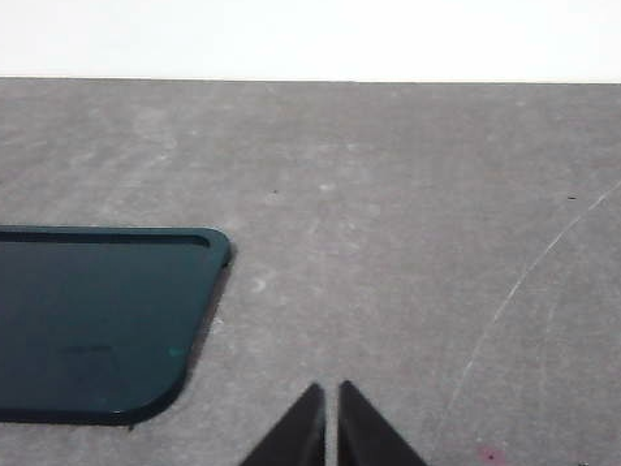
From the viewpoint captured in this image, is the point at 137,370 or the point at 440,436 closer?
the point at 440,436

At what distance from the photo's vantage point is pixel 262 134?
0.56 meters

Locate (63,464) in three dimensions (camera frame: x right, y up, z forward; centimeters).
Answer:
(-10.4, -9.7, 24.7)

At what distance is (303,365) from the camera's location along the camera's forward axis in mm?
293

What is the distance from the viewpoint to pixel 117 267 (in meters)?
0.37

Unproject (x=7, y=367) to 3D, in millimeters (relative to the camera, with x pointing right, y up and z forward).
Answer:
(-150, -67, 294)

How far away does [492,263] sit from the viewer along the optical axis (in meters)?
0.36

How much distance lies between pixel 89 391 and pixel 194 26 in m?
0.51

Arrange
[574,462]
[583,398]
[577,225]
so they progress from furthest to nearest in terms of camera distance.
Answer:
1. [577,225]
2. [583,398]
3. [574,462]

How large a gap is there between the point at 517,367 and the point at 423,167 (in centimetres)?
23.8

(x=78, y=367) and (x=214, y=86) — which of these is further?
(x=214, y=86)

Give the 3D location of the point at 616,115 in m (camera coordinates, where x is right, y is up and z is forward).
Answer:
(0.301, 0.116, 0.578)

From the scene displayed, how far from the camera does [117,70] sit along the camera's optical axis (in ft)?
2.35

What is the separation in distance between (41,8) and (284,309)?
0.55 metres

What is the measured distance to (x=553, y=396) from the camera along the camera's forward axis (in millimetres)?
269

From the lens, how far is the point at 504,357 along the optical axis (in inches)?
11.50

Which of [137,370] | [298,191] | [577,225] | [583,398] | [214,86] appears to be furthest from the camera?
[214,86]

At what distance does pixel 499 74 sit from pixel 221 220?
1.341 feet

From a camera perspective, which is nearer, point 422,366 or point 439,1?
point 422,366

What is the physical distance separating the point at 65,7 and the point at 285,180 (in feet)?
1.29

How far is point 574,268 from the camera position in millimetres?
357

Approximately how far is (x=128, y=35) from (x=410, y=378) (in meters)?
0.57

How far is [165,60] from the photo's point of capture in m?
0.70
